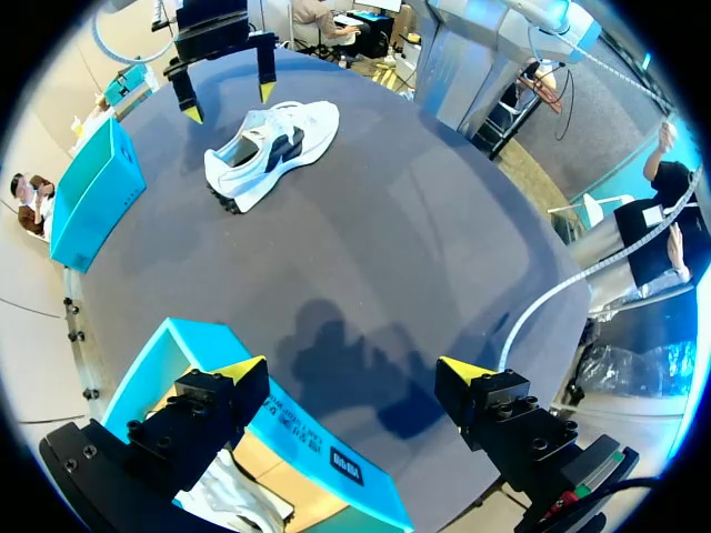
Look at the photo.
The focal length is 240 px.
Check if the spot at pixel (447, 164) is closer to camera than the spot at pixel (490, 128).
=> yes
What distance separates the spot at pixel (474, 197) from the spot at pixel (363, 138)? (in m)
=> 0.258
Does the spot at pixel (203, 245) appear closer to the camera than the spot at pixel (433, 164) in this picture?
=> yes
